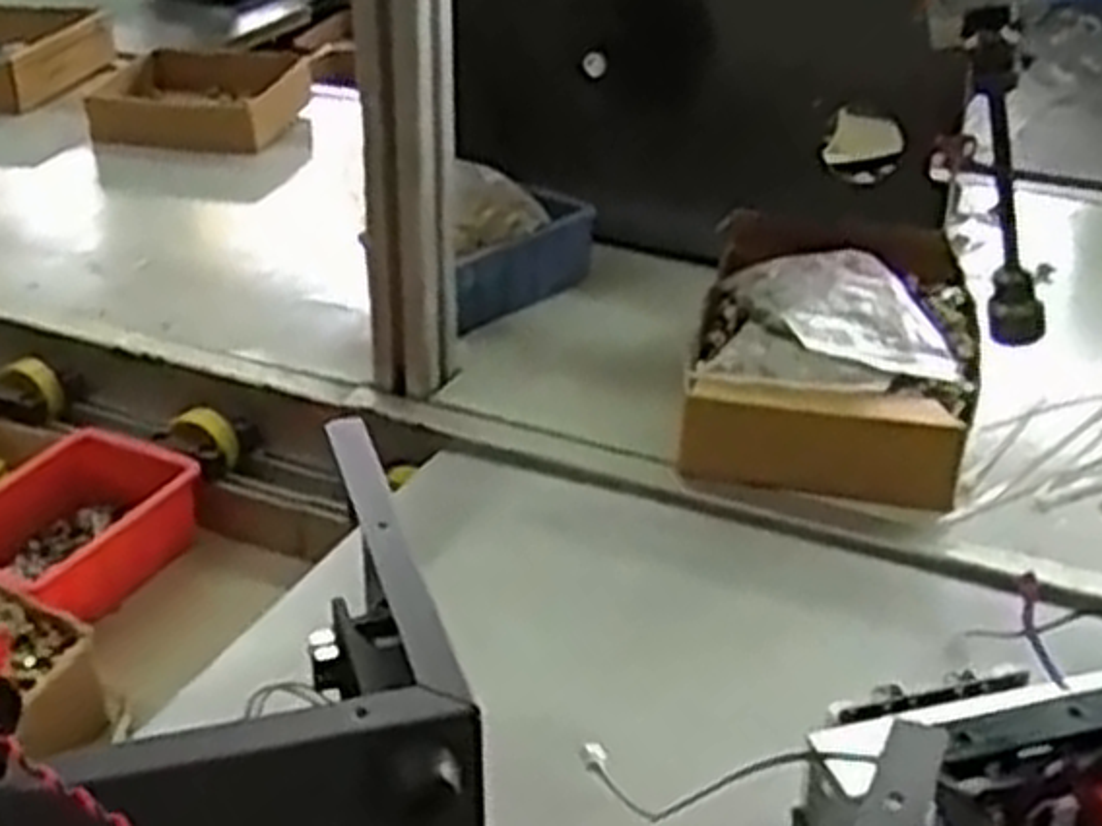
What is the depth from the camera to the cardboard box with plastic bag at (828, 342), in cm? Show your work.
Edges: (695, 341), (978, 382)
Real size across the line of sight ≈ 16.0 cm
Size in the image = √((978 - 695)² + (382 - 341)²) = 286 px
Focal length ≈ 1450 px
Depth = focal length · real size / size in the image = 1450 · 16.0 / 286 = 81.1 cm
